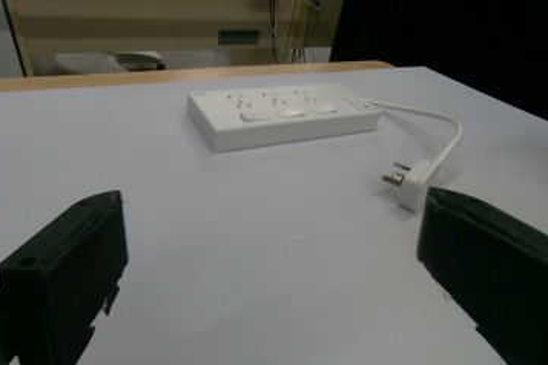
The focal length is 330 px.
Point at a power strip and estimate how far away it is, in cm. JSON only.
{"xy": [249, 118], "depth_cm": 33.0}
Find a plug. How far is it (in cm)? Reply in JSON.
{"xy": [413, 180], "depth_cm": 26.9}
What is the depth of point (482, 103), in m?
0.524
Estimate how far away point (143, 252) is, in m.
0.222
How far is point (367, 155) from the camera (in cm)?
35.5
